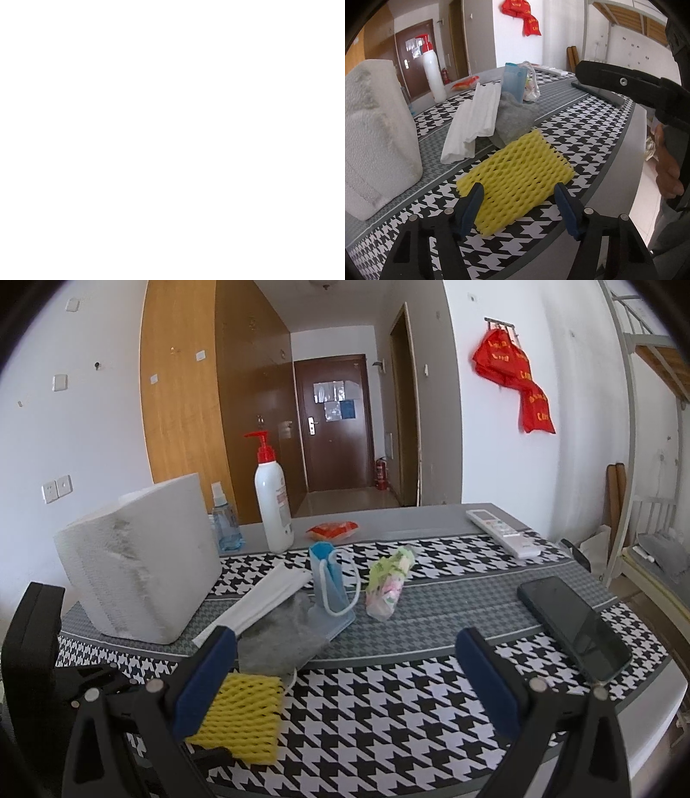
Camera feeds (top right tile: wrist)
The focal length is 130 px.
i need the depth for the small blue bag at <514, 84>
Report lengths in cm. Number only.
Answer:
18.7
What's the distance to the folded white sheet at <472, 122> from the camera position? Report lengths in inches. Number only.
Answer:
5.3
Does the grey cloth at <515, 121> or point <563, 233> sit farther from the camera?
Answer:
grey cloth at <515, 121>
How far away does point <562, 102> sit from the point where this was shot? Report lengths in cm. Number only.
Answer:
25.0
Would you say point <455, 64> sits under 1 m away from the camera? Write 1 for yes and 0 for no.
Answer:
0
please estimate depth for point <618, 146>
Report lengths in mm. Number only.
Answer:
166
